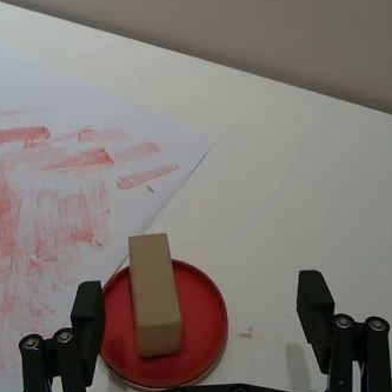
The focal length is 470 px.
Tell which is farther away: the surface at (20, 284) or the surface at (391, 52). surface at (391, 52)
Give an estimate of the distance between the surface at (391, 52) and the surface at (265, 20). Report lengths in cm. 9.4
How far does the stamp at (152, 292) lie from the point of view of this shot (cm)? 20.6
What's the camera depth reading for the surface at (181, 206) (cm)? 28.9
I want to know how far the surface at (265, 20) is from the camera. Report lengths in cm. 34.6
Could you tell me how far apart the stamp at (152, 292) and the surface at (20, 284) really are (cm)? 8.1
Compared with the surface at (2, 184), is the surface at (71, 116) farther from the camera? Yes
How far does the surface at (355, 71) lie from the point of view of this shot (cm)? 35.0
